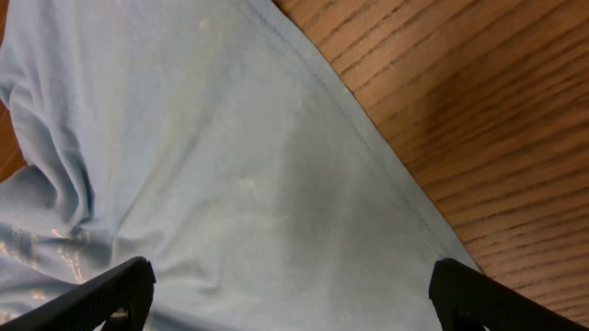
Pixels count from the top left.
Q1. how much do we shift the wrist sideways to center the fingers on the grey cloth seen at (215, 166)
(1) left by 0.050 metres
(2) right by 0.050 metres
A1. (1) left by 0.050 metres

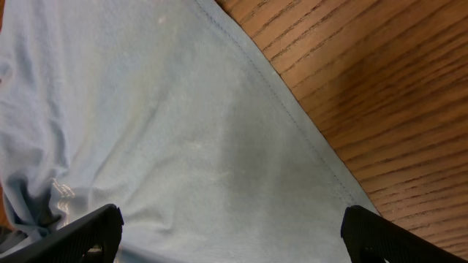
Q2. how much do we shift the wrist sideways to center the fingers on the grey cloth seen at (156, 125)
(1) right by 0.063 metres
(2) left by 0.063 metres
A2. (2) left by 0.063 metres

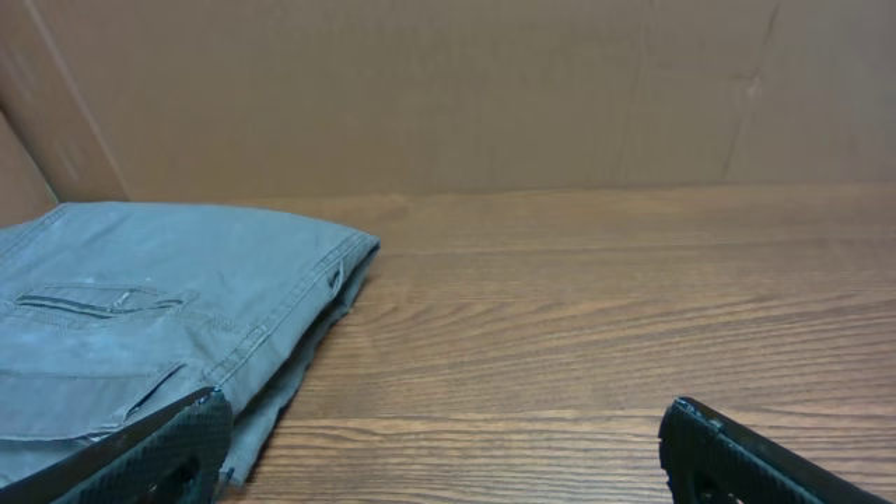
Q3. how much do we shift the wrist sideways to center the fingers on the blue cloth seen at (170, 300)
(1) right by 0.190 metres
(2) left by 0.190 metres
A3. (2) left by 0.190 metres

